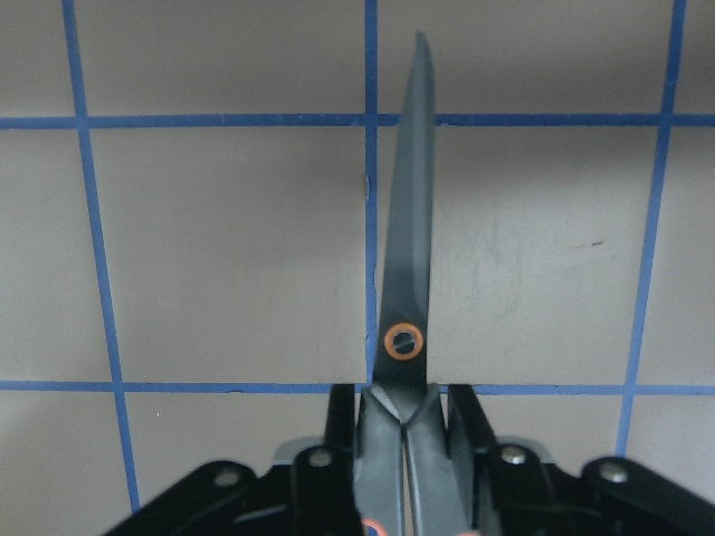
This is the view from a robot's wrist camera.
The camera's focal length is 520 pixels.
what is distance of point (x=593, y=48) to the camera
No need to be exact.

0.41 m, roughly.

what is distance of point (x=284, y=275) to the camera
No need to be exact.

0.45 m, roughly.

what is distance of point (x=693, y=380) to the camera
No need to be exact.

0.47 m, roughly.

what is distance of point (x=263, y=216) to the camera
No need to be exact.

0.44 m, roughly.

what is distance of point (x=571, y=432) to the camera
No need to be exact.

0.48 m, roughly.

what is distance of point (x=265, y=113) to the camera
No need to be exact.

0.42 m, roughly.

